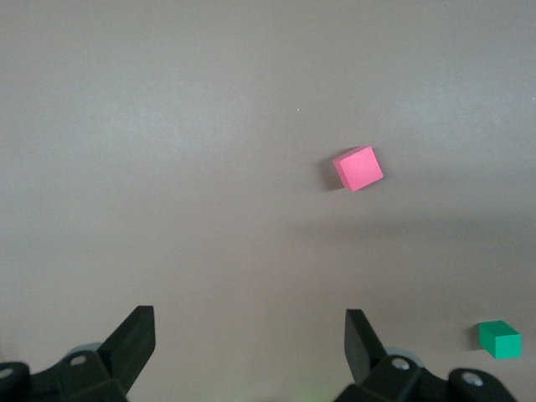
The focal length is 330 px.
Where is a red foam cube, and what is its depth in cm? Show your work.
Position in the image: (358, 167)
Opposite edges: (340, 176), (376, 159)
Apparent size = √((376 − 340)² + (176 − 159)²) = 40 px
Actual size ≈ 6.7 cm
Depth = focal length × actual size ÷ apparent size = 330 × 6.7 ÷ 40 = 55.3 cm
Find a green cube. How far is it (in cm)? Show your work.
Position in the image: (499, 338)
Opposite edges: (499, 321), (501, 358)
Apparent size = √((501 − 499)² + (358 − 321)²) = 37 px
Actual size ≈ 7.2 cm
Depth = focal length × actual size ÷ apparent size = 330 × 7.2 ÷ 37 = 64.2 cm
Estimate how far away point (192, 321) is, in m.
0.67
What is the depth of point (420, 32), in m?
0.57
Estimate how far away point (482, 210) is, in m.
0.63
